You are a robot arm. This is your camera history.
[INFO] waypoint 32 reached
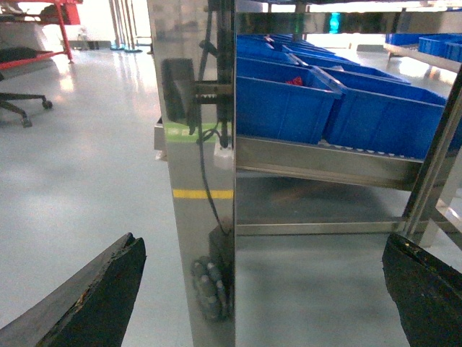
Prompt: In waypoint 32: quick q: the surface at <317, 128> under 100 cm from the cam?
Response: Yep.

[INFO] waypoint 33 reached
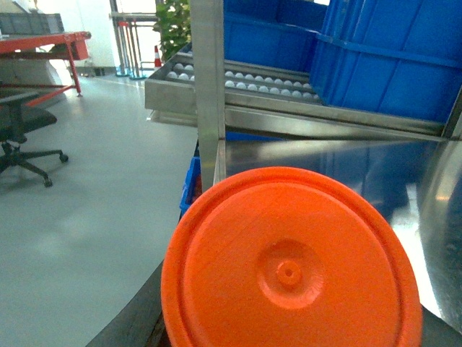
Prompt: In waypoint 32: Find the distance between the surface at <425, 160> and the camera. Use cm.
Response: 81.3 cm.

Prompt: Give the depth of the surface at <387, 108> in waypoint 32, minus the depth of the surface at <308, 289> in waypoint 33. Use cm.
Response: 75.6 cm.

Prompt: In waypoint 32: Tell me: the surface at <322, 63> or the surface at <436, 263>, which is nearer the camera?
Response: The surface at <436, 263>.

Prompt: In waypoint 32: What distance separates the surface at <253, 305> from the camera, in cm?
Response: 72.9 cm.

